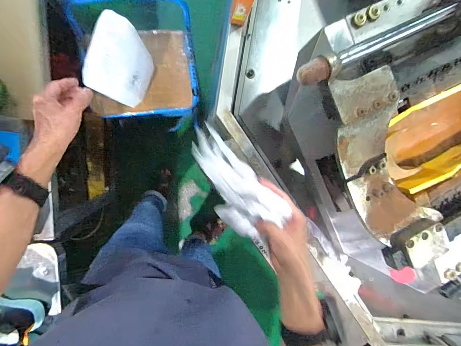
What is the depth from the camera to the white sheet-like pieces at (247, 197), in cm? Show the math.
Opposite edges: (195, 126), (287, 221)
Real size across the line of sight ~ 21.0 cm
Size in the image = sqrt((287 - 195)**2 + (221 - 126)**2) = 132 px
Focal length ~ 250 px
Depth = focal length * real size / size in the image = 250 * 21.0 / 132 = 39.8 cm
